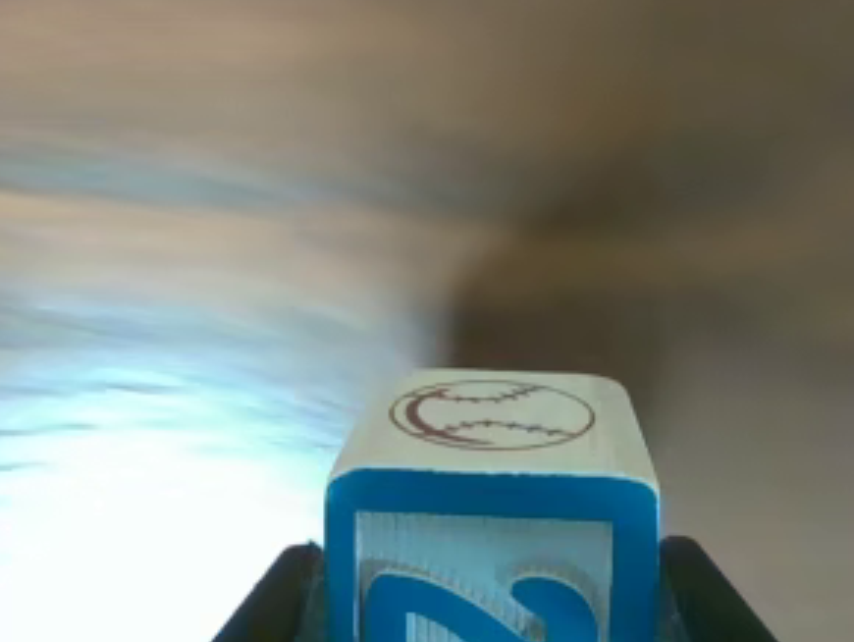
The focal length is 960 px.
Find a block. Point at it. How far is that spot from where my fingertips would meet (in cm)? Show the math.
Where the fingertips would meet: at (472, 617), depth ≈ 9.5 cm
Block: at (493, 493), depth ≈ 8.1 cm
Ahead = object depth - fingertip depth = 8.1 - 9.5 = -1.4 cm
Right of the fingertips ≈ 0.2 cm
Down from the fingertips ≈ -1.6 cm
Total distance = √(ahead² + right² + down²) = √((-1.4)² + 0.2² + (-1.6)²) = 2.1 cm
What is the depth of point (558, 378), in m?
0.111
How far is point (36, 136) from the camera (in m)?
0.129
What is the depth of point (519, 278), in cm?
12.9
